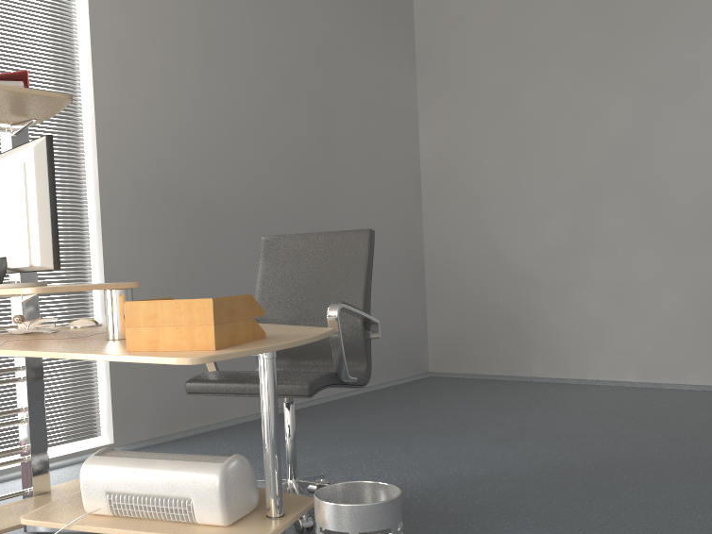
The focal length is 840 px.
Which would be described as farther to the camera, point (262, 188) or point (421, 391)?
point (421, 391)

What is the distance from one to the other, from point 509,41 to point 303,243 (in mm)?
3540

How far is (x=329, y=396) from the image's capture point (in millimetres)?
5648

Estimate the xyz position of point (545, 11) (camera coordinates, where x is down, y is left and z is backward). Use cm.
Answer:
(-180, -133, -608)

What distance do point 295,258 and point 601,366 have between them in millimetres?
3292

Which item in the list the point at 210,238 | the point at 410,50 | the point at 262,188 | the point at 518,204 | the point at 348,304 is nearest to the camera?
the point at 348,304

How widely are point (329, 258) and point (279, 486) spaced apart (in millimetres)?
1344

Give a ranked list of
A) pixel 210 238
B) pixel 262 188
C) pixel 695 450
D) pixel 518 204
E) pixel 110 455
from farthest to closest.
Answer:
pixel 518 204
pixel 262 188
pixel 210 238
pixel 695 450
pixel 110 455

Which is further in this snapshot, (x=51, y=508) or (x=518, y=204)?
(x=518, y=204)

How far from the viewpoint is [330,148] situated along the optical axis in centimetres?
579

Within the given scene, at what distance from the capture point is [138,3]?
4477mm

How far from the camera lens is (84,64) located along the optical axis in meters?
4.25

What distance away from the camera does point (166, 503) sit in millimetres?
2052

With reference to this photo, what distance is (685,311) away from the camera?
18.3 feet

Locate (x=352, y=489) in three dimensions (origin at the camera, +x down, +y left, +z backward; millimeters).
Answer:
(554, 8, -2070)

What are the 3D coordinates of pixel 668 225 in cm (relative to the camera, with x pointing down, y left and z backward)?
(-27, -203, -562)

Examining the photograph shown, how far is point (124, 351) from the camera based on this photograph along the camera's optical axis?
1.91 m

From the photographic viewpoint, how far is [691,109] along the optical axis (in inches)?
217

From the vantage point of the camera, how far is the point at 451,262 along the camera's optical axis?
259 inches

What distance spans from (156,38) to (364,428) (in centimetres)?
243

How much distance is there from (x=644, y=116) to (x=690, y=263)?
1.02 m

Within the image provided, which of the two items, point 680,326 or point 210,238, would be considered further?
point 680,326

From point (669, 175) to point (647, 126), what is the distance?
0.36 meters
